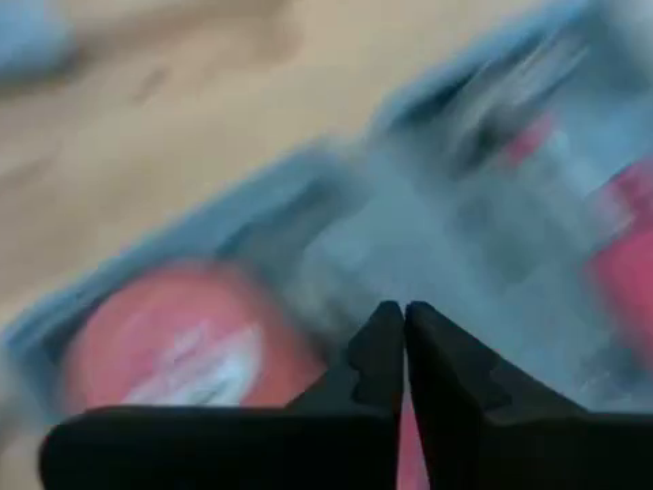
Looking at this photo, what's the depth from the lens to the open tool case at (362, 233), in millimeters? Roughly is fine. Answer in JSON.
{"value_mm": 165}

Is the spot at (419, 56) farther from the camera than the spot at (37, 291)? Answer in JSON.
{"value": true}

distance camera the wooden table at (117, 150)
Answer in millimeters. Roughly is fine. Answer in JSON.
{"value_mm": 168}

